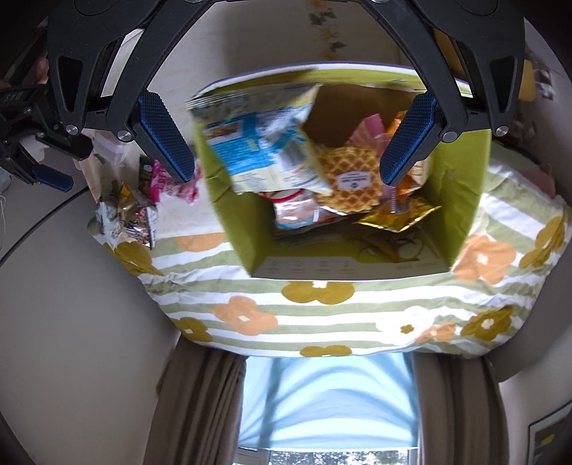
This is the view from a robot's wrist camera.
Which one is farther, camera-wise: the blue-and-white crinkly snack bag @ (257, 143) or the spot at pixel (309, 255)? The spot at pixel (309, 255).
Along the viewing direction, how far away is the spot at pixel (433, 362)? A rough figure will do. 1.00 metres.
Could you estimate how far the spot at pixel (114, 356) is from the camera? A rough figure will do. 0.74 metres.
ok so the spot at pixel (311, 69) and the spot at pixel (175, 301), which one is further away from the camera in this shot The spot at pixel (175, 301).
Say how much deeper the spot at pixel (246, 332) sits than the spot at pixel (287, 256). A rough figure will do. 0.68 metres.
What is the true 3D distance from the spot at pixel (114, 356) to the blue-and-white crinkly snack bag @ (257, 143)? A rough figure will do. 1.21 metres.
